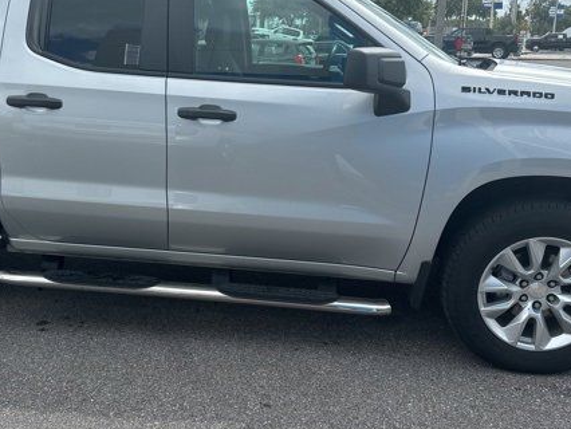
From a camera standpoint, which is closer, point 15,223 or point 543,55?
point 15,223

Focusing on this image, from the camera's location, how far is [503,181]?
314 cm

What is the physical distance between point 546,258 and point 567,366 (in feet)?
1.82

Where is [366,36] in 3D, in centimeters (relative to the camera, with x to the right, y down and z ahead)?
(38, -84, 311)

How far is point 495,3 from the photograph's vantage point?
6403cm

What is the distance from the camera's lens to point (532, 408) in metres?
3.03

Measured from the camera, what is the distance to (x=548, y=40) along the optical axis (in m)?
51.5

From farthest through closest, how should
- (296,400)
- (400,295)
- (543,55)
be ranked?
(543,55) > (400,295) > (296,400)

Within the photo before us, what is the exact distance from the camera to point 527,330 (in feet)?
10.8

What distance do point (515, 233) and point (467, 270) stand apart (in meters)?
0.28

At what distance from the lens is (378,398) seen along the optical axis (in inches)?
120

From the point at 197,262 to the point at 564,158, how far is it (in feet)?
5.98

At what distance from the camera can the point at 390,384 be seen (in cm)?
318

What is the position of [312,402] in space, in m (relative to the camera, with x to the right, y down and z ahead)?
(0.12, 0.85, 3.00)

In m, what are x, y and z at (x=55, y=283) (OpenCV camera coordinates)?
(-1.20, 0.36, 3.37)

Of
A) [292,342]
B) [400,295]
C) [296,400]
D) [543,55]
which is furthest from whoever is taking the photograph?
[543,55]

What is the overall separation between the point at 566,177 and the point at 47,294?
9.94 feet

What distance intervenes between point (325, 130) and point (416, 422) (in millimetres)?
1355

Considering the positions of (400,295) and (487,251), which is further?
(400,295)

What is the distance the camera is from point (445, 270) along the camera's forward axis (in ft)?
10.6

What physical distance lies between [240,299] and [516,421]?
1.37m

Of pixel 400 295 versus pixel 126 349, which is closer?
pixel 126 349

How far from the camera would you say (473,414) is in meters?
2.96
